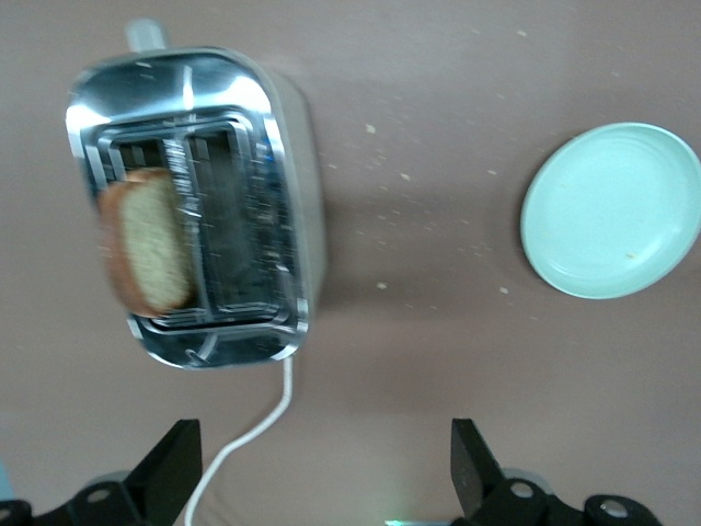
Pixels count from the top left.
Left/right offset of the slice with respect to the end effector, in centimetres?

13.7 cm to the left

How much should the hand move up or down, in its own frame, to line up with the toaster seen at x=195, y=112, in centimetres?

15.8 cm up

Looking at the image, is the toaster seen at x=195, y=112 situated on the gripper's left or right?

left

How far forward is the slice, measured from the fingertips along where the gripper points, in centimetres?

~14.3 cm

